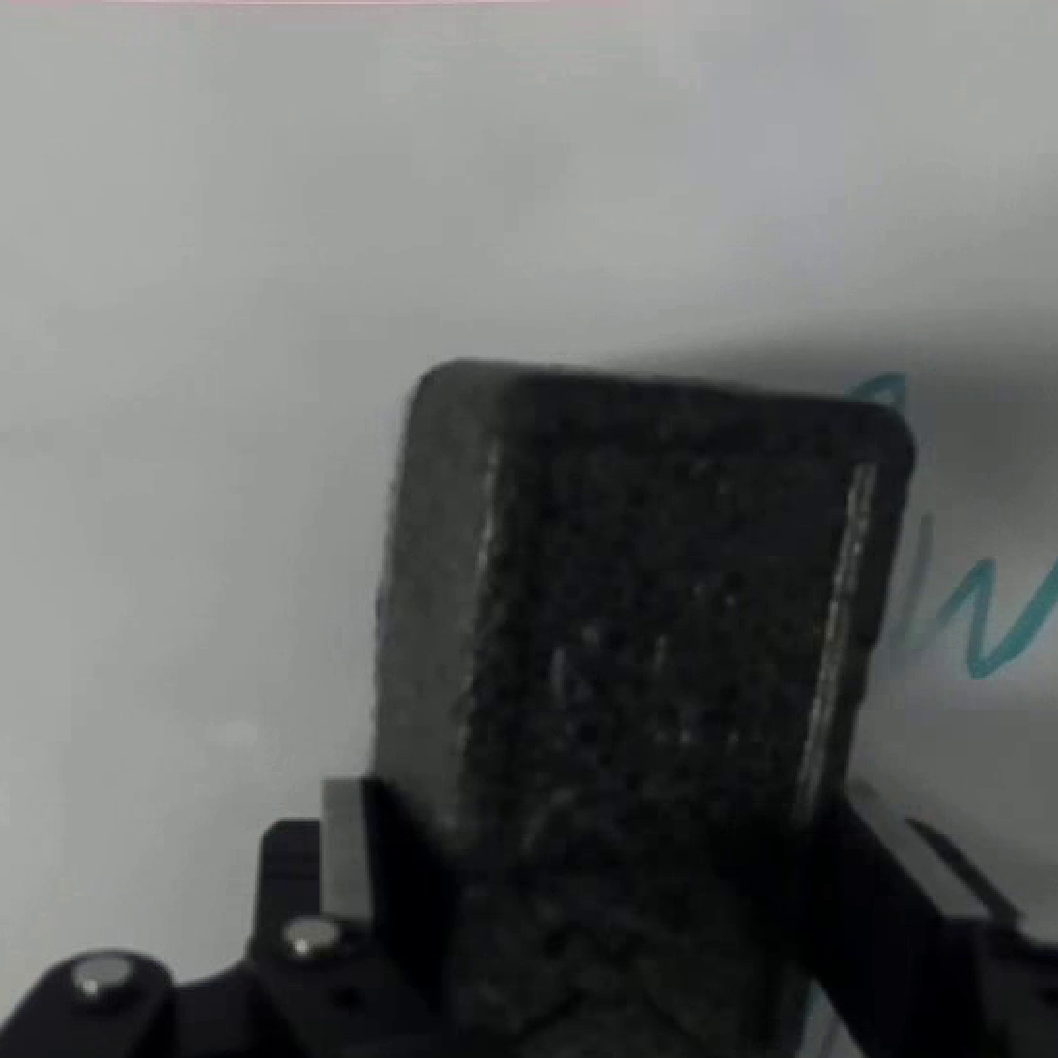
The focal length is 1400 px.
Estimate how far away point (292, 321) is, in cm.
19.1
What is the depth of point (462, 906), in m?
0.145
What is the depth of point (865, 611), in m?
0.147
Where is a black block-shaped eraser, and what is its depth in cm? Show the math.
Position in the image: (659, 638)
Edges: (373, 709), (834, 789)
Size in pixels = √((834 − 373)² + (789 − 709)²) = 468 px
Actual size ≈ 5.2 cm
Depth = focal length × actual size / size in pixels = 1400 × 5.2 / 468 = 15.6 cm
